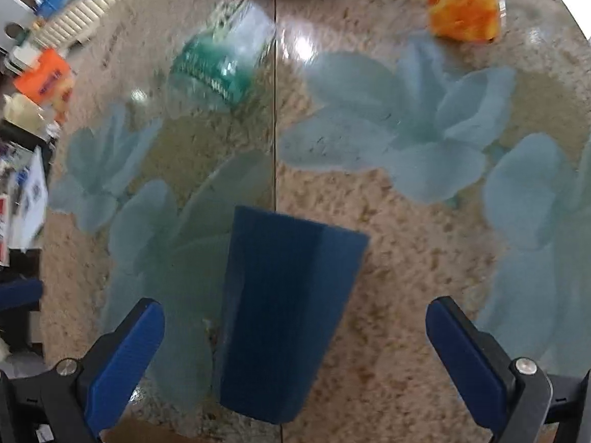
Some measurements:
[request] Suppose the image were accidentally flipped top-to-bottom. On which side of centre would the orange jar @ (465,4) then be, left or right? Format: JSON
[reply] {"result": "right"}
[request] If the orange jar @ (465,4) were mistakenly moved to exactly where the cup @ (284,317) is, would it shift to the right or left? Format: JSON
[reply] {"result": "left"}
